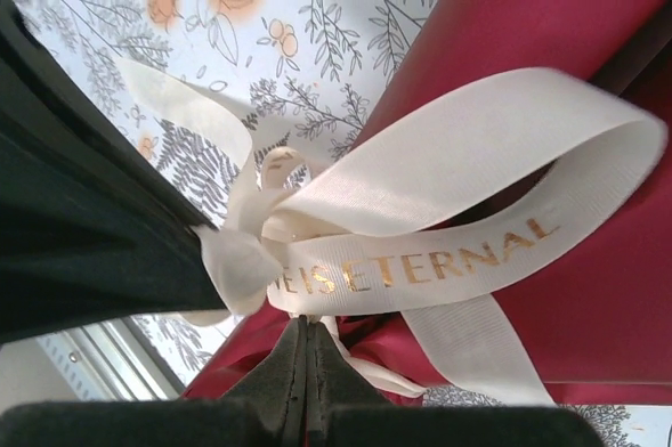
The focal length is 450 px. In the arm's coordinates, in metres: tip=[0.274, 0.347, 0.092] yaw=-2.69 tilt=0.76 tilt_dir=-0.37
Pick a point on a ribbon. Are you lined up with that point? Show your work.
Ribbon: at (448, 165)
Spot straight below the gripper: (402, 266)
Offset right in the picture ~ 0.044 m
Offset up in the picture ~ 0.056 m
Picture right, in the arm's axes = (cos(yaw), sin(yaw)) = (cos(-2.69), sin(-2.69)) = (-0.900, -0.436)
Picture up, in the arm's axes = (-sin(yaw), cos(yaw)) = (0.436, -0.900)
Move = offset right * picture right + offset up * picture up = 0.044 * (-0.900, -0.436) + 0.056 * (0.436, -0.900) = (-0.015, -0.070) m
Goal = tip + move = (0.274, 0.347) + (-0.015, -0.070) = (0.259, 0.277) m
Length of the move = sqrt((-0.015)**2 + (-0.070)**2) = 0.072 m
Lined up (within 0.02 m)? 0.072 >= 0.02, so no
